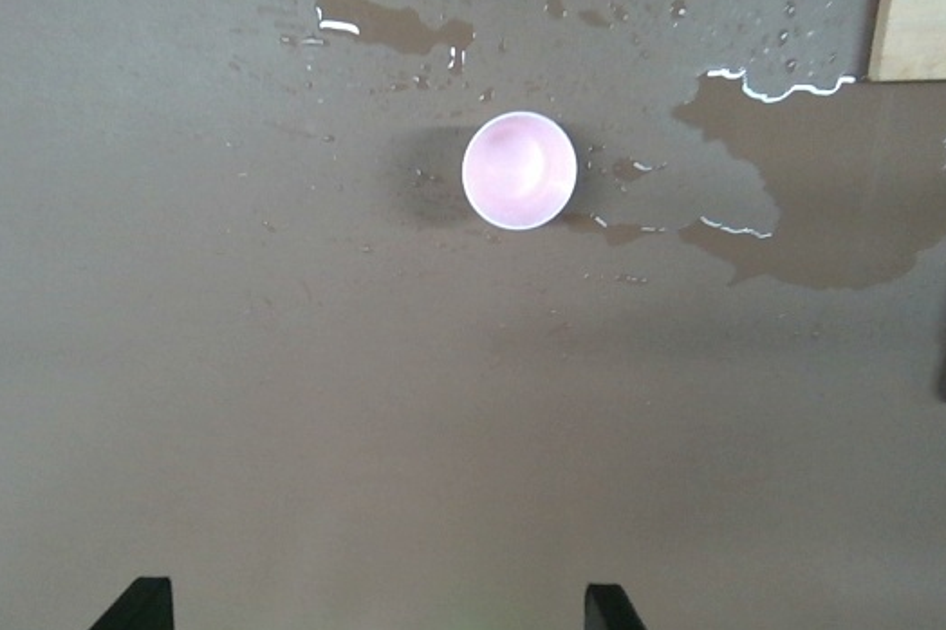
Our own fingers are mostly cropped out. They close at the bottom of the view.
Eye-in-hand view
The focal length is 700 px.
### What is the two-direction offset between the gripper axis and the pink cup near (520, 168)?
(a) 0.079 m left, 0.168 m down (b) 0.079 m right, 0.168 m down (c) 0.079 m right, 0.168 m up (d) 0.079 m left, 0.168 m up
c

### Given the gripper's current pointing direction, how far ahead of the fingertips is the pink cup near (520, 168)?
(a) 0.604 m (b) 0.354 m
b

